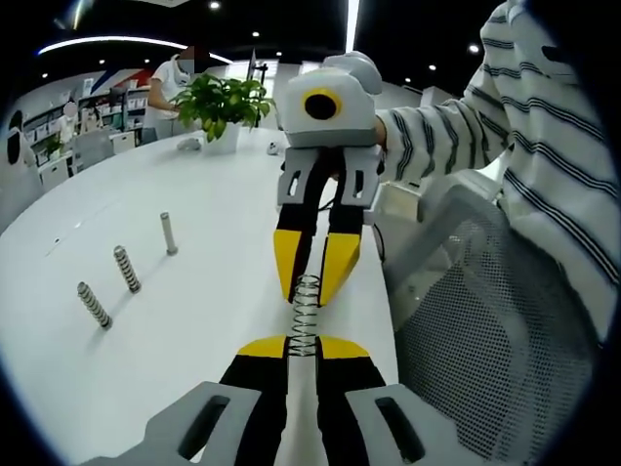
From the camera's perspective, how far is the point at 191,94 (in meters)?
0.52

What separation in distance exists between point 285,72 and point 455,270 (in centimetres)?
604.3

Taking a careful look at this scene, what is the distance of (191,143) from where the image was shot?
726mm

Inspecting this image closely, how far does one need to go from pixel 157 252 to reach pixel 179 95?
0.67 metres

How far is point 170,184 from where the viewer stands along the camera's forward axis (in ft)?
1.37

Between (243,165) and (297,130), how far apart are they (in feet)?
1.68

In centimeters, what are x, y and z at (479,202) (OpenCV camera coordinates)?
(21.0, -4.0, 19.0)

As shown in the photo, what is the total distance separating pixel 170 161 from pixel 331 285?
0.74 meters

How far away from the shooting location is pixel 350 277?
10.31 inches

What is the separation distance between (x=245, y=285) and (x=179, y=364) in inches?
4.59

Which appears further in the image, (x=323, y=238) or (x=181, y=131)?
(x=181, y=131)

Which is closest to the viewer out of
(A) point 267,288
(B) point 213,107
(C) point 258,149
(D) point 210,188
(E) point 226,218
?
(A) point 267,288

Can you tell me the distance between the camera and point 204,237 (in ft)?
0.90

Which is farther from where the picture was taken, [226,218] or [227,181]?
[227,181]

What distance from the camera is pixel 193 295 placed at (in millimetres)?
188

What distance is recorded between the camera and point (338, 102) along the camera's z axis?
0.412 feet

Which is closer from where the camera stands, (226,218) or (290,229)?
(290,229)

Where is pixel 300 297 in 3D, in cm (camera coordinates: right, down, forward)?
(-0.7, 4.1, 12.8)

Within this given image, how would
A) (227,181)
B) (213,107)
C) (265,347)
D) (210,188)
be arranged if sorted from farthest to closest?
(213,107), (227,181), (210,188), (265,347)

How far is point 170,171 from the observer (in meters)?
0.50

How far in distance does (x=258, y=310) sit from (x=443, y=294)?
0.701ft

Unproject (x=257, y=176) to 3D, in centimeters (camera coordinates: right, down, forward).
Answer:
(-14.4, -15.5, 53.4)

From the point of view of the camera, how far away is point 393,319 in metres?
0.25
